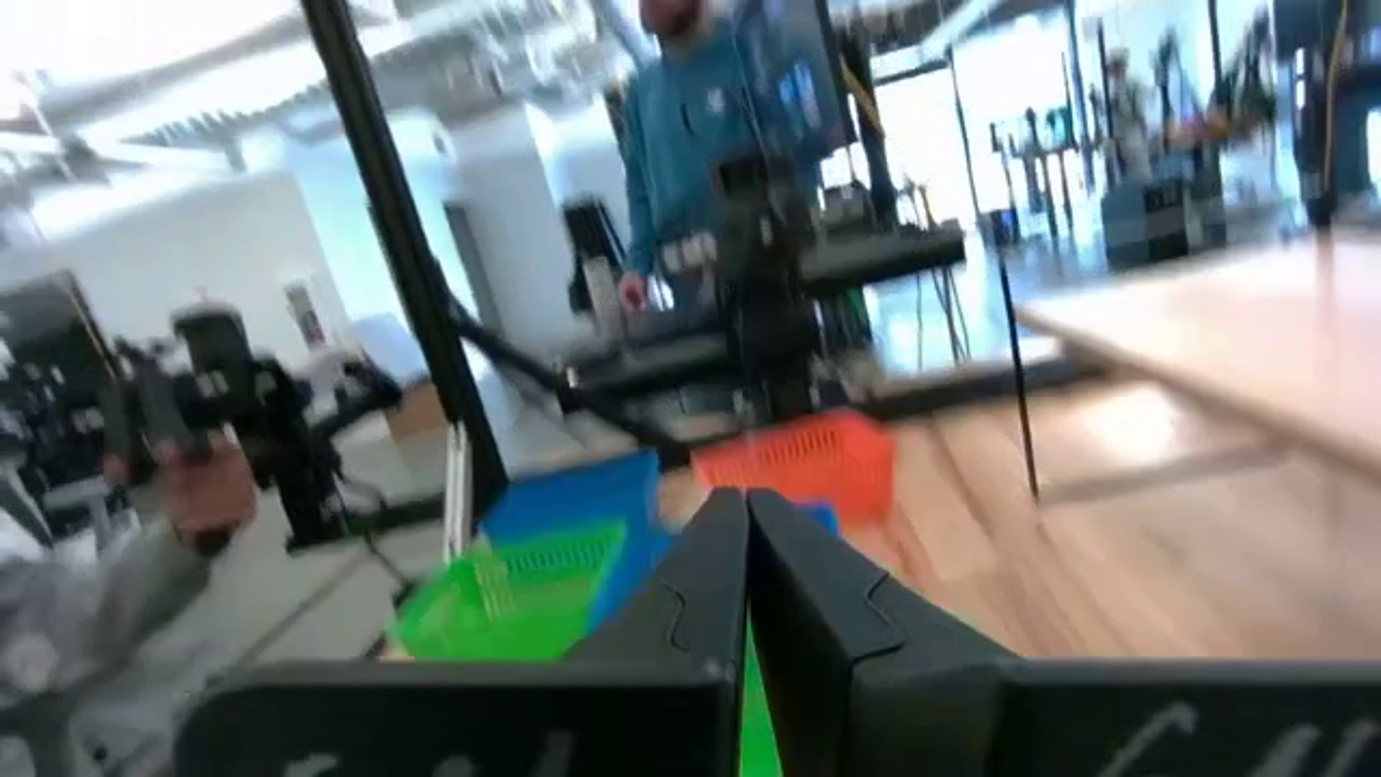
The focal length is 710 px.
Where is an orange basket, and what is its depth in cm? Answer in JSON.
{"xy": [812, 445], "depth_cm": 63.6}
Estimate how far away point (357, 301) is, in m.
3.818
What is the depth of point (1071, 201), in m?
3.453
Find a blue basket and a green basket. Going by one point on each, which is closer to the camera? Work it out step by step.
Blue basket: at (592, 495), depth ≈ 65.6 cm
Green basket: at (534, 624), depth ≈ 44.4 cm
Compare the depths: 44.4 < 65.6
Answer: green basket
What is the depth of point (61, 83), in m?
3.181
